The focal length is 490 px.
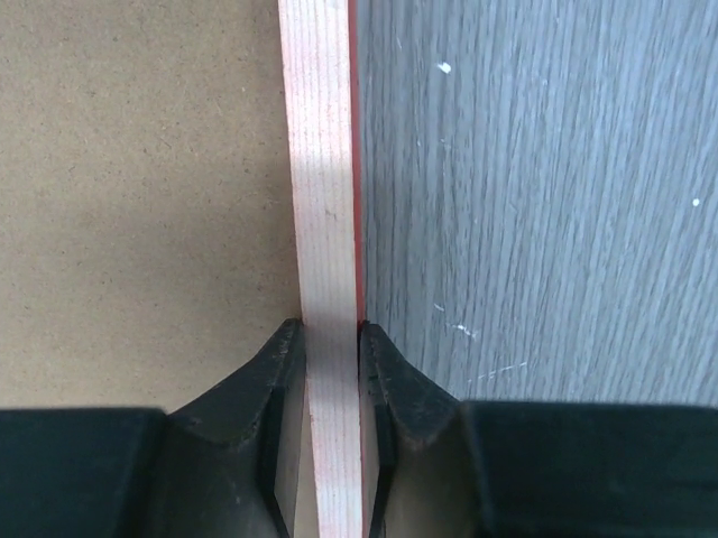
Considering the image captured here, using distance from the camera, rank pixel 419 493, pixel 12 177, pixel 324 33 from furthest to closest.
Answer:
1. pixel 12 177
2. pixel 324 33
3. pixel 419 493

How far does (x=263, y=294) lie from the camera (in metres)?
0.149

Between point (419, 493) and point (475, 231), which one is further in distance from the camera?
point (475, 231)

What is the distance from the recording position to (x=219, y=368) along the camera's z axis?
0.160 m

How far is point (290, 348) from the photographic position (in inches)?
4.71

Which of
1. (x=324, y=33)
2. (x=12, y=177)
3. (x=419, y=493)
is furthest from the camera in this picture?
(x=12, y=177)

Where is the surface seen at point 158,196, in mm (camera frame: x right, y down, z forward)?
(-58, -21, 137)

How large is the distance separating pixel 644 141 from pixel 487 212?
0.043 m

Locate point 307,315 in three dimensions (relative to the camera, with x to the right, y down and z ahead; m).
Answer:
(-0.015, 0.014, 0.143)

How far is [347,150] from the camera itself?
126 millimetres

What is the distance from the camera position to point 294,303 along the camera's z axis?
0.150 m

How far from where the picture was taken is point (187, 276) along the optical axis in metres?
0.147

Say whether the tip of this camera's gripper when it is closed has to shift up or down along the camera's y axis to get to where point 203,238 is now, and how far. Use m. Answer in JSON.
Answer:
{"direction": "up", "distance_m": 0.028}

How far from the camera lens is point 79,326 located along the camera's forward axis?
15.5 centimetres

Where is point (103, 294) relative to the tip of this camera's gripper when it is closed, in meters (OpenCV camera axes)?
(-0.072, -0.011, 0.001)

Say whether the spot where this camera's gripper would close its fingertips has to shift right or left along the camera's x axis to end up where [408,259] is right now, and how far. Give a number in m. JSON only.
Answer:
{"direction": "right", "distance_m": 0.024}

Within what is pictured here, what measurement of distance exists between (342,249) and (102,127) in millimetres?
75

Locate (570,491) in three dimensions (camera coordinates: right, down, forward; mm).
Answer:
(14, 14, 31)

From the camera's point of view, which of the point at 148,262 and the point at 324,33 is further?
the point at 148,262

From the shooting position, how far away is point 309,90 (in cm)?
12.2

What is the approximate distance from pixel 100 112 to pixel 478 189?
10.7 centimetres

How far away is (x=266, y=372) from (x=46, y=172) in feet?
0.312

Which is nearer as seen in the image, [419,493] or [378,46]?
[419,493]

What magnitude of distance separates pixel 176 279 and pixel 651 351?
0.148 m

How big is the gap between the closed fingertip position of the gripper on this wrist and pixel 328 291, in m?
0.015

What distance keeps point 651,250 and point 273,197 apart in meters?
0.109

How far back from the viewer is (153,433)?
0.039 meters
